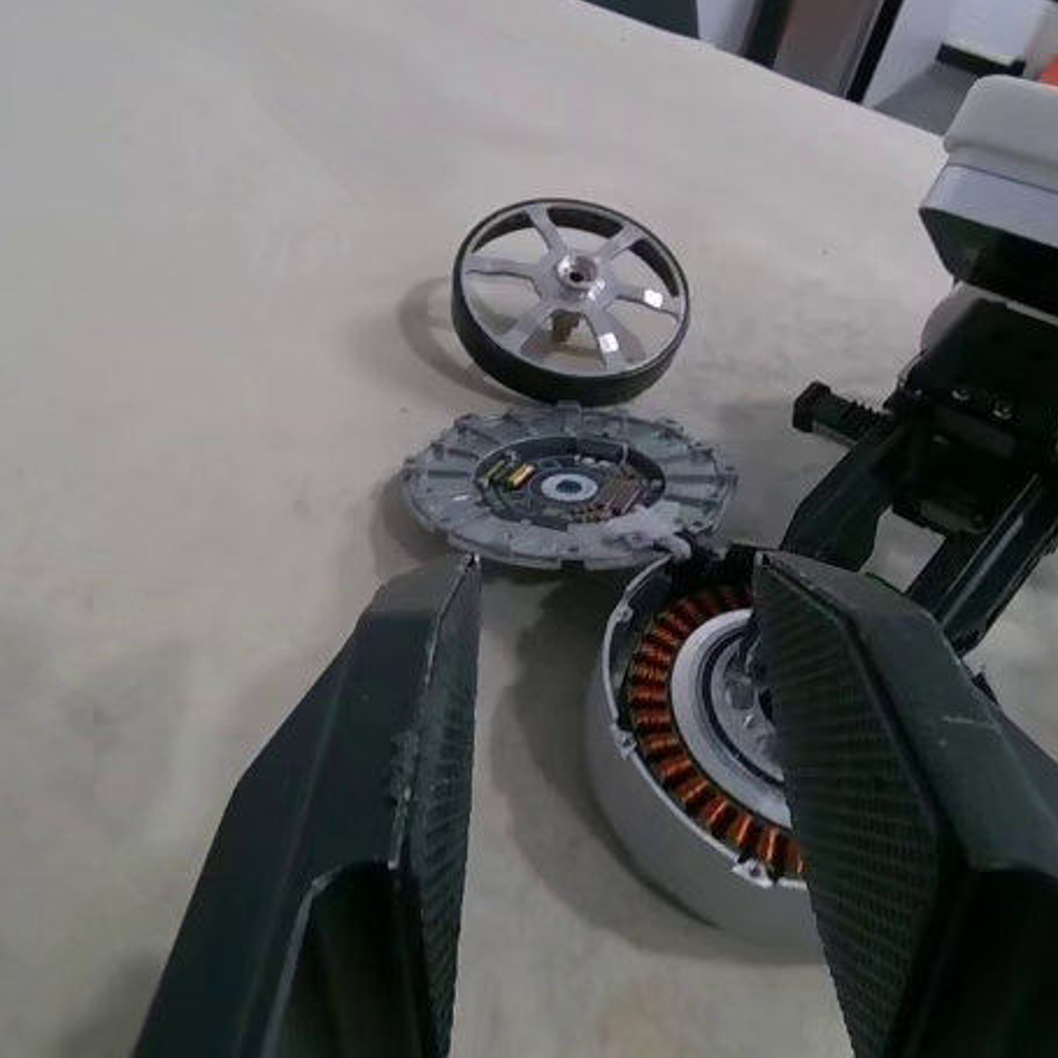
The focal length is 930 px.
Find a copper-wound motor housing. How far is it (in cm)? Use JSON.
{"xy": [682, 745], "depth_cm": 18.1}
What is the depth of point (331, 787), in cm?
6.4
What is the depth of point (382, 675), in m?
0.073
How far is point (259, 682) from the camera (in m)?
0.198
